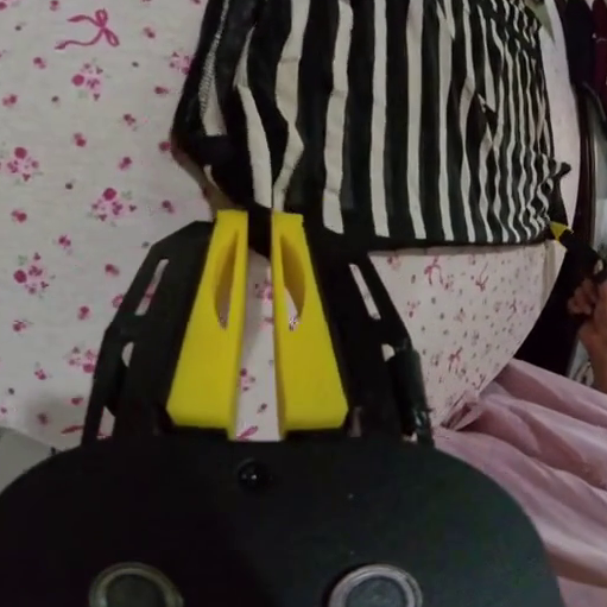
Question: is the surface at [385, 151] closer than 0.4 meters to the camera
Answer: yep

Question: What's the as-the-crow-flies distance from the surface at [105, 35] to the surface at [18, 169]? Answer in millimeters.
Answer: 94

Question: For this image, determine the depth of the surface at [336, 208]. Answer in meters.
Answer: 0.227

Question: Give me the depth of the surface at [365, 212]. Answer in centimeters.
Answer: 24.3

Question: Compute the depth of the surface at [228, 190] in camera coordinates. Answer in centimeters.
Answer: 18.6

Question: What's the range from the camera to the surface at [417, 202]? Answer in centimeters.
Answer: 27.7

